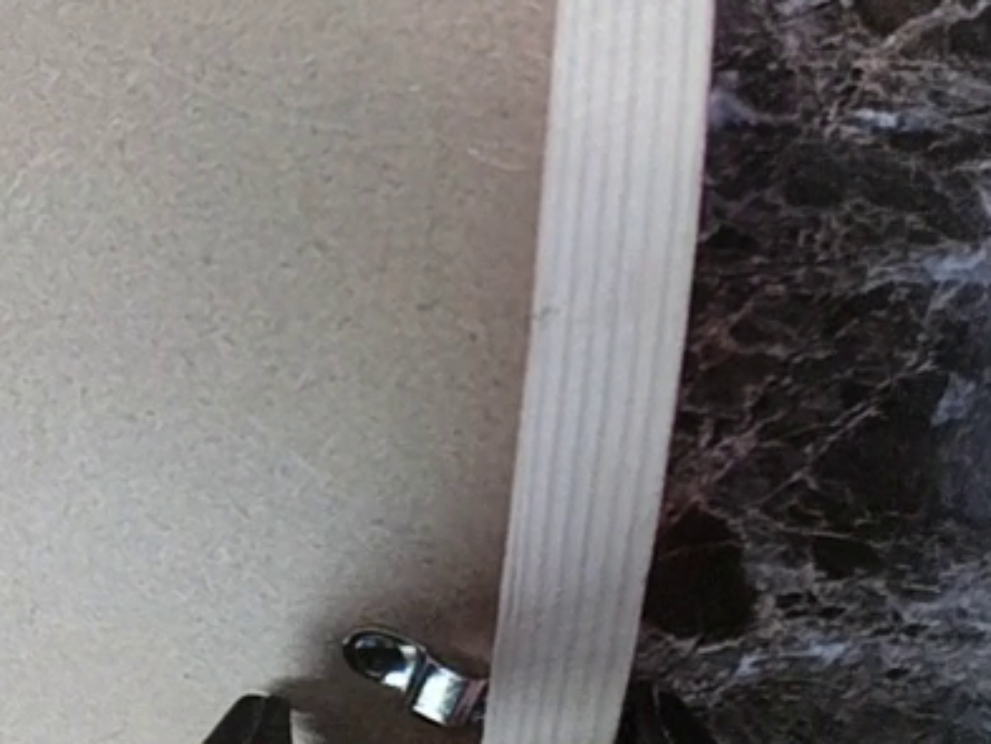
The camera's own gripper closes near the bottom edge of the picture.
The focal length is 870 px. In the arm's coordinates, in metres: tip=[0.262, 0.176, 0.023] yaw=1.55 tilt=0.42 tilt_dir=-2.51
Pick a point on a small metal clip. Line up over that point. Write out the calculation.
Small metal clip: at (389, 659)
Going straight down, the gripper lands at: (470, 707)
Gap right in the picture ≈ -0.010 m
Gap up in the picture ≈ 0.006 m
Picture right, in the arm's axes = (cos(yaw), sin(yaw)) = (cos(1.55), sin(1.55)) = (0.021, 1.000)
Picture up, in the arm's axes = (-sin(yaw), cos(yaw)) = (-1.000, 0.021)
Move = gap right × picture right + gap up × picture up = -0.010 × (0.021, 1.000) + 0.006 × (-1.000, 0.021) = (-0.006, -0.010) m
Target = tip + move = (0.262, 0.176) + (-0.006, -0.010) = (0.256, 0.166) m
Length of the move = √((-0.006)² + (-0.010)²) = 0.012 m
Lined up before the move (within 0.02 m)? 0.012 < 0.02, so yes
